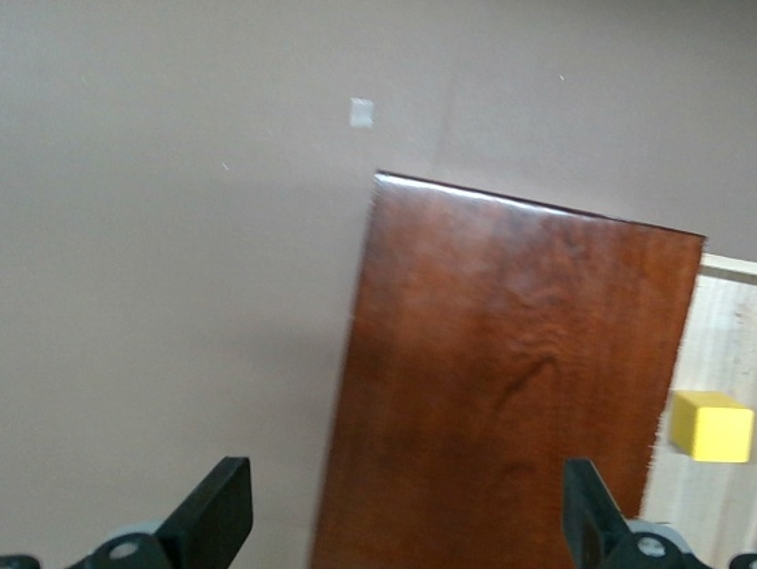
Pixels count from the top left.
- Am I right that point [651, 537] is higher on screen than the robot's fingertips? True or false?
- False
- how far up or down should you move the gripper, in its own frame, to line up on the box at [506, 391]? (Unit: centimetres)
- Down 4.9 centimetres
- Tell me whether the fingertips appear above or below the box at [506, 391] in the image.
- Below
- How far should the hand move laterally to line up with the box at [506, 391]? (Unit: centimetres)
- Right 6.0 centimetres
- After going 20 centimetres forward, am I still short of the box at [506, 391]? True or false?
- True
